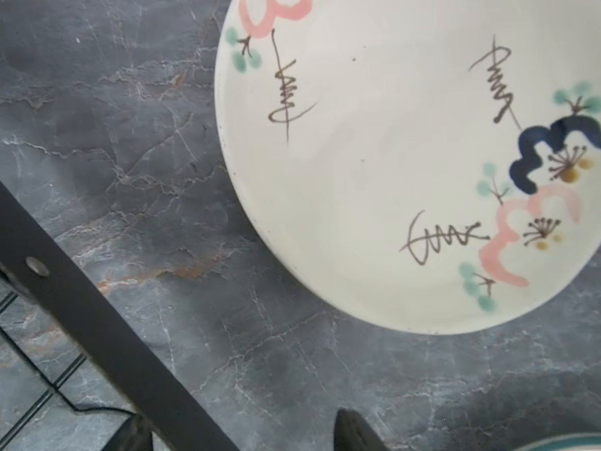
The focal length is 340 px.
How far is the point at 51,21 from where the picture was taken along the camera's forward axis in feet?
0.497

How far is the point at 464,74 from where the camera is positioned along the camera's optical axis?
191 mm

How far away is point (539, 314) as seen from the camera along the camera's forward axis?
0.646 ft

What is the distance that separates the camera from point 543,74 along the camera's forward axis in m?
0.197

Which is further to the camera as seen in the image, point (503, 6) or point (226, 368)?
point (503, 6)

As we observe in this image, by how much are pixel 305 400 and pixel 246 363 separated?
0.033m

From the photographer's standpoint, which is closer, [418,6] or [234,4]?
[234,4]

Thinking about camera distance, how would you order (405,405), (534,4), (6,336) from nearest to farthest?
1. (6,336)
2. (405,405)
3. (534,4)

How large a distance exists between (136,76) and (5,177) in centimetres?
7.7

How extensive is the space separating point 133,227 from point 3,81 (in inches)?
3.58

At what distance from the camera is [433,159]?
18.3 centimetres

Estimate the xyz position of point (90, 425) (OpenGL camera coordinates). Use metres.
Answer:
(-0.095, -0.086, -0.139)

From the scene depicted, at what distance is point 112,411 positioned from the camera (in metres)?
0.142

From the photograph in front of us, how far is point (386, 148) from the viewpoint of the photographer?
0.178 meters

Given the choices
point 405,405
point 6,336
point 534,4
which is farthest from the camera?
point 534,4

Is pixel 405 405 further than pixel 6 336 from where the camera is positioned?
Yes

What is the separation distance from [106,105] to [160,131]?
0.094 ft

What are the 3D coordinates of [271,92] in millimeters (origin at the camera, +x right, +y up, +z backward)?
(-15, 59, -163)

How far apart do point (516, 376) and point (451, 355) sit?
0.035 m

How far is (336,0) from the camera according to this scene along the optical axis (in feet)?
0.578

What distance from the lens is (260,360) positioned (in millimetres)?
160

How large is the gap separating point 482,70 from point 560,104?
0.041 meters

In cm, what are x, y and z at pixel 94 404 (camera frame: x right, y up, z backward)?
(-9.4, -7.7, -14.0)
